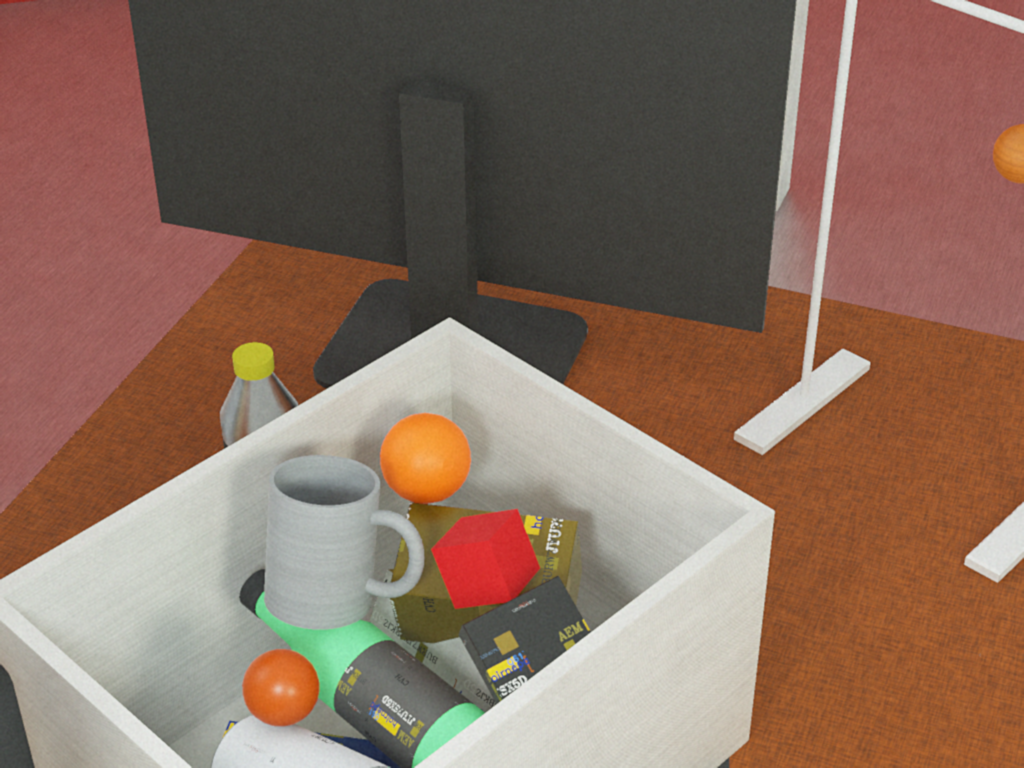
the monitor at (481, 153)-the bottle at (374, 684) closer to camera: the bottle
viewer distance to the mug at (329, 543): 115.3cm
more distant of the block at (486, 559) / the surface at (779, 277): the surface at (779, 277)
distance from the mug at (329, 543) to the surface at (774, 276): 190.3cm
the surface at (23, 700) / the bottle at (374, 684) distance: 21.8cm
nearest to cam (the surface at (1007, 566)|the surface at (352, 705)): the surface at (352, 705)
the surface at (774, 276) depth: 295.6cm
